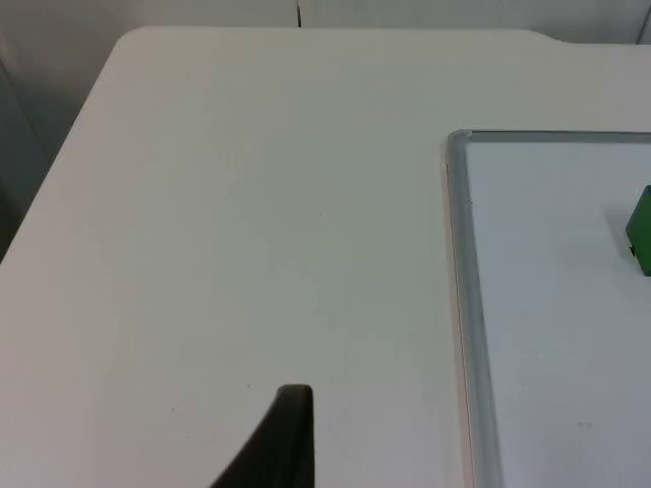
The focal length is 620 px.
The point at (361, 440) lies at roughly 39.3 cm from the camera.
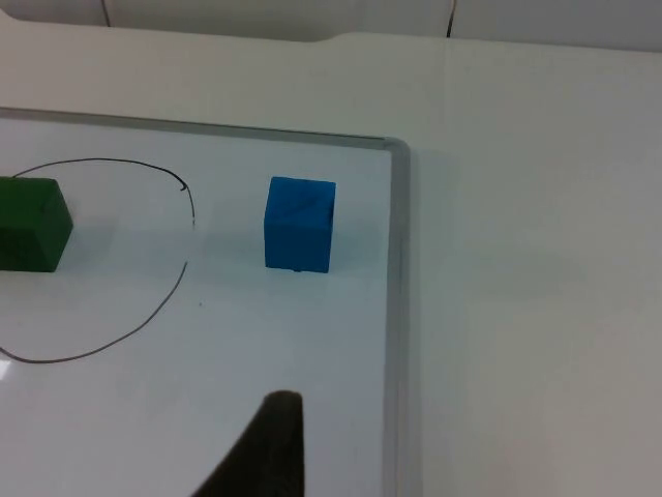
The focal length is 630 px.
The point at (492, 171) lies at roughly 56.7 cm from the camera.
